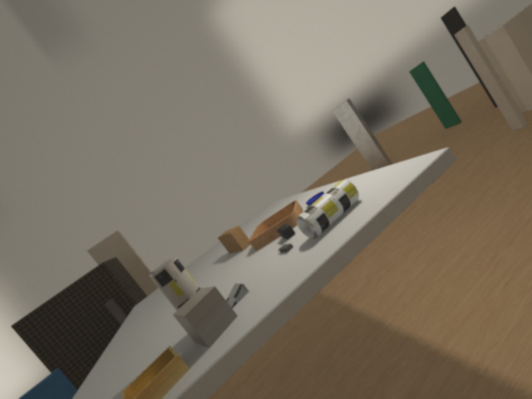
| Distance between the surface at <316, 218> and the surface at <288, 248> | 9.4 centimetres |
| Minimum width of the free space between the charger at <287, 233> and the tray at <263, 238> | 1.2 centimetres |
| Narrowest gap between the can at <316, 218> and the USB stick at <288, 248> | 3.6 centimetres |
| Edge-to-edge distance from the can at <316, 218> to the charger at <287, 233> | 8.4 centimetres |
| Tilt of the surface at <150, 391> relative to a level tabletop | 90° |
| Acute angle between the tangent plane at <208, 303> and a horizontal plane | 90° |
